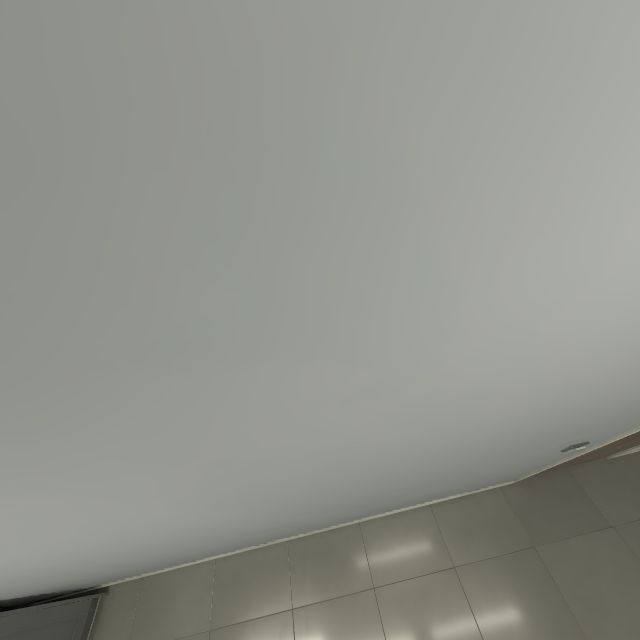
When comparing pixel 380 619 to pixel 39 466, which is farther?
pixel 380 619

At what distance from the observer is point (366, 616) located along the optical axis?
1.692 meters

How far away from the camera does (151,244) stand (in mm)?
145

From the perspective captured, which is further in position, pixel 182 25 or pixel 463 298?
pixel 463 298

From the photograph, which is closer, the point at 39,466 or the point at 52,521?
the point at 39,466

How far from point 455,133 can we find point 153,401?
1.111ft

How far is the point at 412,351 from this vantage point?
0.937 ft

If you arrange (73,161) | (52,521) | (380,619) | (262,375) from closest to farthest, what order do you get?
(73,161), (262,375), (52,521), (380,619)

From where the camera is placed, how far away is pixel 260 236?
0.506 ft

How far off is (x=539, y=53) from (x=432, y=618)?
106.06 inches

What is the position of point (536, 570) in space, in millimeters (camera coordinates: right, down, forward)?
(1511, 1748, 1718)

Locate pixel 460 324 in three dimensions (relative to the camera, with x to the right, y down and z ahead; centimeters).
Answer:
(15.1, 0.5, 26.4)

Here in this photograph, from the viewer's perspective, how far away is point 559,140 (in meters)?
0.146

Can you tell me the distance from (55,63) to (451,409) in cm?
56.7

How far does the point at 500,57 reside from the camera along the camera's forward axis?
11.4 centimetres

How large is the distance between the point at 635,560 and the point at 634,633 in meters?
0.404

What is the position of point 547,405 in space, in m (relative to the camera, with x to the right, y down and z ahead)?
(0.519, 0.195, 0.561)

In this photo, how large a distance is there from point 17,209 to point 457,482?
5.951ft

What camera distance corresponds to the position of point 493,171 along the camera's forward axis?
0.152 m

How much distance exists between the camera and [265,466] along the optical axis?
501mm

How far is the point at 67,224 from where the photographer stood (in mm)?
130

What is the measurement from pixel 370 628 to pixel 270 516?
60.34 inches

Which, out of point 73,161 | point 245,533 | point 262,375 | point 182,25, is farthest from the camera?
point 245,533
